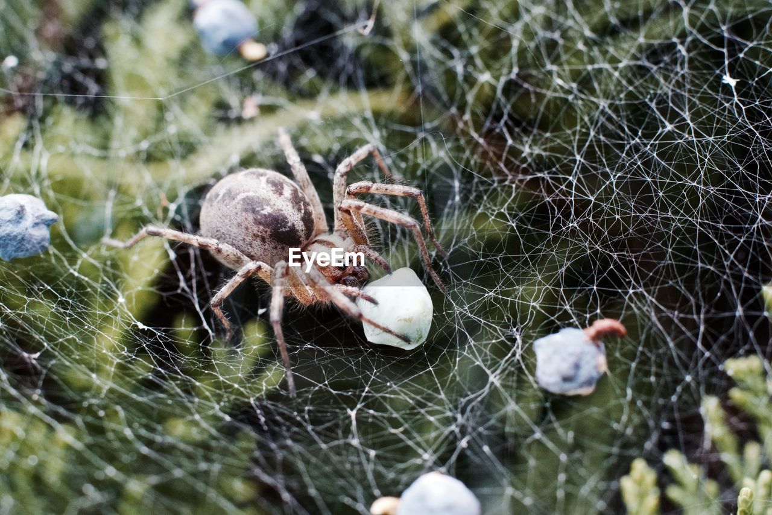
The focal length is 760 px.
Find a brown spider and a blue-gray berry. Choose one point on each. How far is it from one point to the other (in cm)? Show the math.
Brown spider: at (295, 222), depth ≈ 8.5 cm
Blue-gray berry: at (569, 362), depth ≈ 7.0 cm
Difference across the image ≈ 3.0 cm
Depth difference = 8.5 - 7.0 = 1.5 cm
Total distance = √(difference across the image² + depth difference²) = √(3.0² + 1.5²) = 3.4 cm
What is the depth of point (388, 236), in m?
0.085
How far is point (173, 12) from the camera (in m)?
0.111
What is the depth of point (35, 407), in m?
0.081
